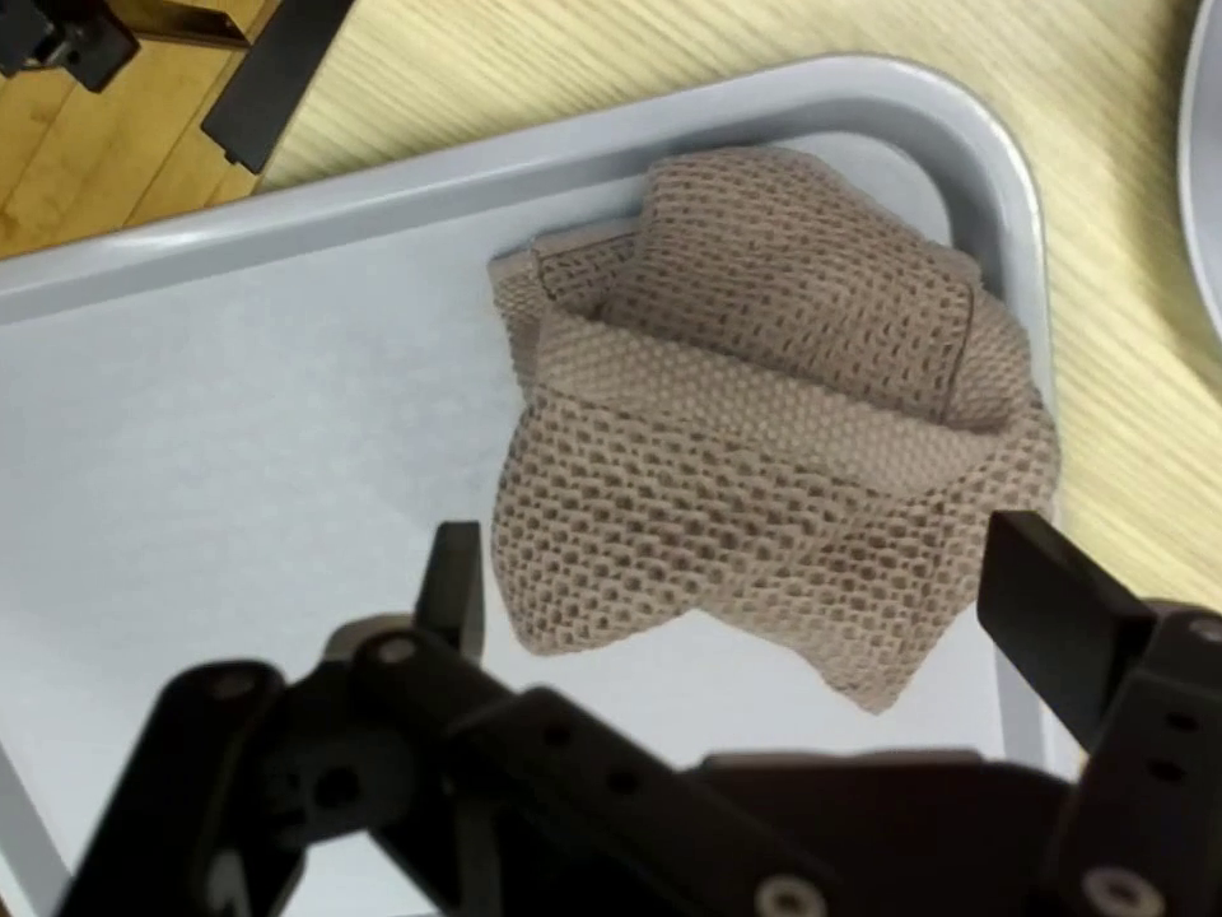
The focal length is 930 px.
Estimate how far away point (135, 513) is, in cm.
32.6
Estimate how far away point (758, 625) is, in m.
0.229
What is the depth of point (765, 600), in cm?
21.9
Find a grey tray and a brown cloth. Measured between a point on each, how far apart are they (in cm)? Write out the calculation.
Grey tray: at (127, 441), depth: about 31.6 cm
Brown cloth: at (784, 428), depth: about 19.6 cm
Difference in the image plane: about 19.4 cm
Depth difference = 31.6 - 19.6 = 12.0 cm
Distance = sqrt(difference in the image plane^2 + depth difference^2) = sqrt(19.4^2 + 12.0^2) = 22.8 cm
